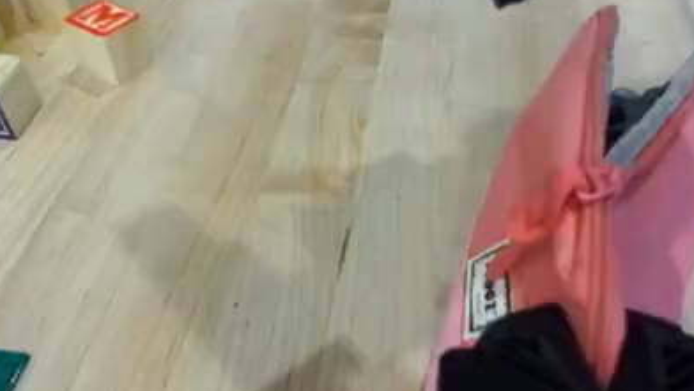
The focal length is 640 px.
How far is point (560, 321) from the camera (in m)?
0.180
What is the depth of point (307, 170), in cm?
33.3
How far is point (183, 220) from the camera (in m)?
0.303
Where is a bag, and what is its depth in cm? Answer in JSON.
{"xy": [585, 241], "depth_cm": 18.5}
